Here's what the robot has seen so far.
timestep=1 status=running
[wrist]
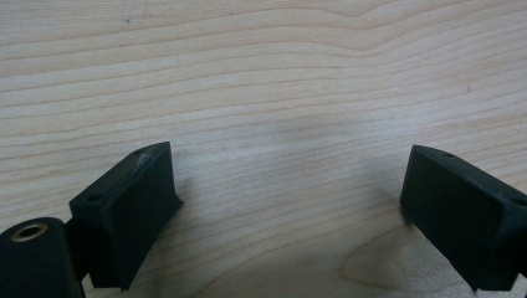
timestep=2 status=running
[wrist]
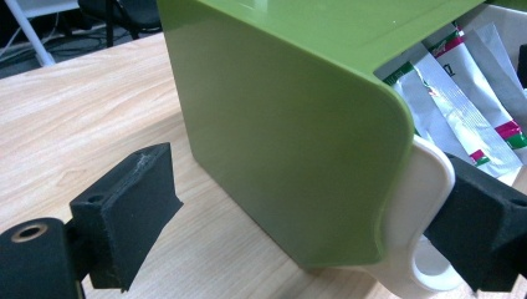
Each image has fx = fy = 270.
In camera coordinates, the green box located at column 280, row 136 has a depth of 11.1 centimeters.
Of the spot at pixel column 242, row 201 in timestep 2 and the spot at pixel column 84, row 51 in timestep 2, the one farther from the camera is the spot at pixel column 84, row 51 in timestep 2.
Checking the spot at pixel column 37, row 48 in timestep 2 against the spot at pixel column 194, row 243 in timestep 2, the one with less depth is the spot at pixel column 194, row 243 in timestep 2.
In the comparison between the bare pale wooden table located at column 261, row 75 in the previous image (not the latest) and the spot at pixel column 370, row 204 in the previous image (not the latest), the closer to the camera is the spot at pixel column 370, row 204 in the previous image (not the latest).
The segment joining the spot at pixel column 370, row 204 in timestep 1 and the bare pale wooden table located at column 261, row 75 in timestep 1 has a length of 7.4 centimeters.
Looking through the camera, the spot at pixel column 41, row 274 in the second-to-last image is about 4.9 centimeters away.
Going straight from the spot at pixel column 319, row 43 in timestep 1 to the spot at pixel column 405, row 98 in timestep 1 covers 4.9 centimeters.
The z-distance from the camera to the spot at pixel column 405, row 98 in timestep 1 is 12.1 centimeters.
